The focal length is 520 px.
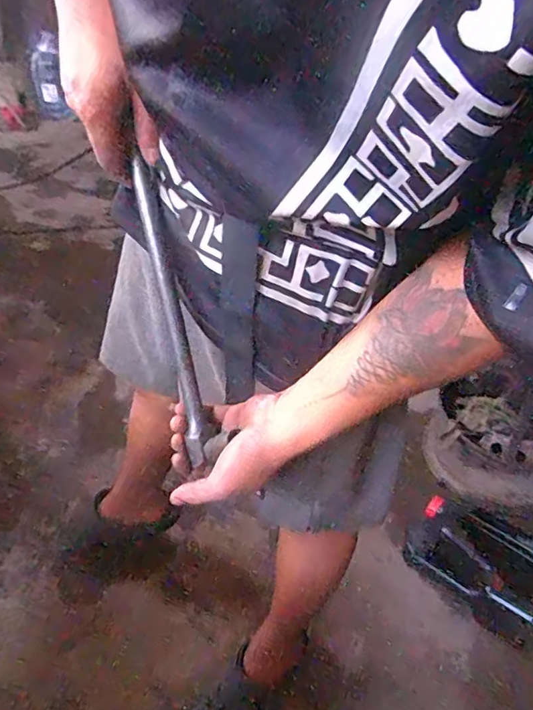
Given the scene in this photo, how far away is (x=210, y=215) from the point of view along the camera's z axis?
403mm

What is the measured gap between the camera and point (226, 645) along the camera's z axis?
883mm

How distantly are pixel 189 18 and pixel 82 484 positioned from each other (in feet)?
3.484

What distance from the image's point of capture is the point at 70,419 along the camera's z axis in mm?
1343

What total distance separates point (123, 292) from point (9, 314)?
140.0 centimetres

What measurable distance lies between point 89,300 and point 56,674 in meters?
1.128

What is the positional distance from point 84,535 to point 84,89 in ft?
2.916

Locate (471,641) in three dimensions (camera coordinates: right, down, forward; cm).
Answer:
(37.3, 52.3, 90.8)

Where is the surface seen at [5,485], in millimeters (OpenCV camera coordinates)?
(-556, 281, 1140)

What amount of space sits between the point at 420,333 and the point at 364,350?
4.5 centimetres

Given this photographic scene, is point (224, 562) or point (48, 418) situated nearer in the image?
point (224, 562)

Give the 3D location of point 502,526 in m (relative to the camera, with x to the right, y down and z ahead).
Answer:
(0.514, 0.375, 1.092)

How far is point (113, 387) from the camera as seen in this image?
1.438 metres

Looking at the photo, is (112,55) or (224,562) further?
(224,562)

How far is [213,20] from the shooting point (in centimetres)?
26.2

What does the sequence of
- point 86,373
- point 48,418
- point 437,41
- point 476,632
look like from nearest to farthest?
point 437,41
point 476,632
point 48,418
point 86,373

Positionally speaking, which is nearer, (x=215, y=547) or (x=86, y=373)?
(x=215, y=547)

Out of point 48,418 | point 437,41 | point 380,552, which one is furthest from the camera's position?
point 48,418

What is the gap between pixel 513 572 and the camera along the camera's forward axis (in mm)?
982

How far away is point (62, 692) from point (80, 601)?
15.4 centimetres

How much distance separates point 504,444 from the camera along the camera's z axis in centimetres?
113.3

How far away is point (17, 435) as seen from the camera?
1276 mm

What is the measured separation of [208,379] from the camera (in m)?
0.532
